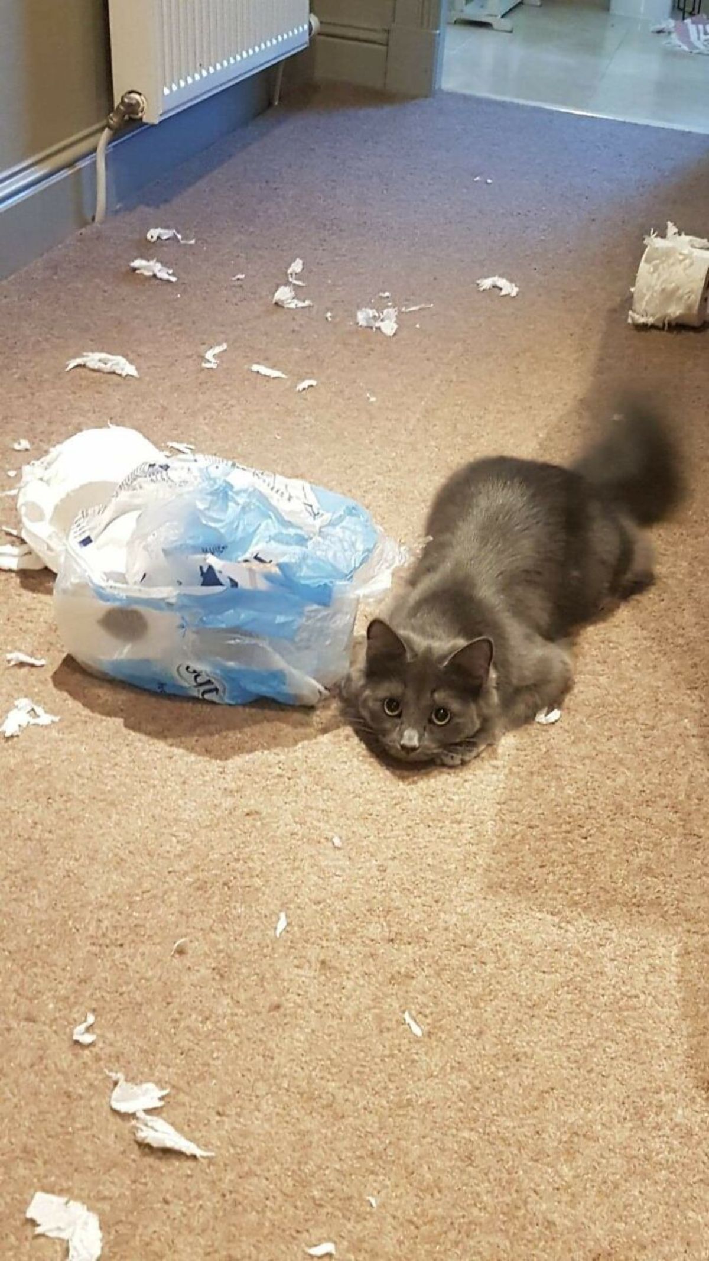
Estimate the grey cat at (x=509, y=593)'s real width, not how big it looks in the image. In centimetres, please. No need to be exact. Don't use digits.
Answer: Seventeen centimetres
